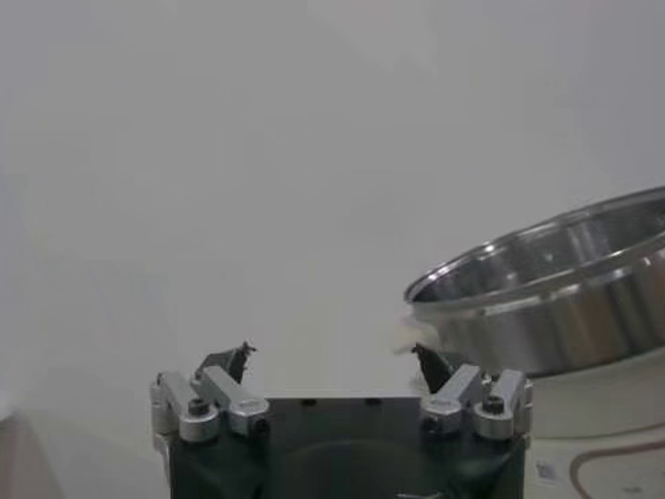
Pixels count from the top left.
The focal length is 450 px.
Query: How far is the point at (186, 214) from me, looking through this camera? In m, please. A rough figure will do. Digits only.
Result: 0.68
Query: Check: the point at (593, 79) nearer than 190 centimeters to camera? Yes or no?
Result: Yes.
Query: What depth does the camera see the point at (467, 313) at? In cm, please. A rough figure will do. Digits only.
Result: 38
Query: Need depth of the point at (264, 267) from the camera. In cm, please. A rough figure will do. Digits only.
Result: 70
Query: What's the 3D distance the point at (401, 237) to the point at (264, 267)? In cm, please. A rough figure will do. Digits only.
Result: 22
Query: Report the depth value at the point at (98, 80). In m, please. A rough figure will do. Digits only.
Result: 0.65
